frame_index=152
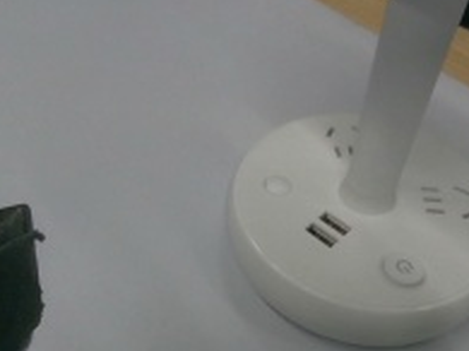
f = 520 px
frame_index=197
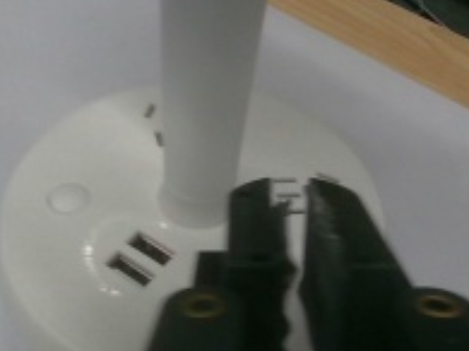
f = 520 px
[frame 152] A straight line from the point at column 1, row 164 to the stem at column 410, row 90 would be 204 mm long.
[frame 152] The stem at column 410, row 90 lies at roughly 174 mm from the camera.
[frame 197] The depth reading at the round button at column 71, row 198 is 153 mm.
